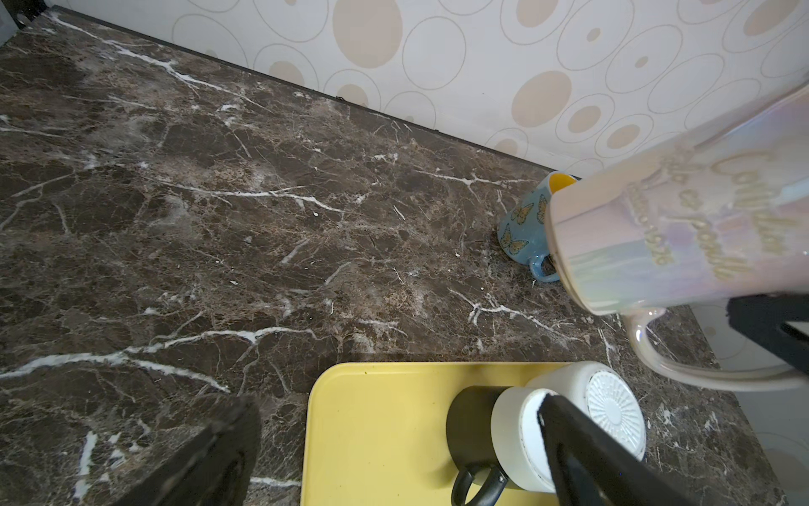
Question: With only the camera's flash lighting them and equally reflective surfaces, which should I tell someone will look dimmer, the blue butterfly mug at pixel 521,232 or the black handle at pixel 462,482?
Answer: the blue butterfly mug

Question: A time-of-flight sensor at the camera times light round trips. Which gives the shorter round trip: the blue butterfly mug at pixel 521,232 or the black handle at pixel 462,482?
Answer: the black handle

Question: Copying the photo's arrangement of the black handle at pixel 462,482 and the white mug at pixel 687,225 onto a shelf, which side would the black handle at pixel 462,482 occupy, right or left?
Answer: left

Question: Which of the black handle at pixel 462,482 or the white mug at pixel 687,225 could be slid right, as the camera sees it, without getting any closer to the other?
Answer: the white mug

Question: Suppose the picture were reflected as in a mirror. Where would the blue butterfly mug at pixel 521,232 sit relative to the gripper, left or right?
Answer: left

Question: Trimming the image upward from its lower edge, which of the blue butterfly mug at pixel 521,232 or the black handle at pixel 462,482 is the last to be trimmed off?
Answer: the blue butterfly mug

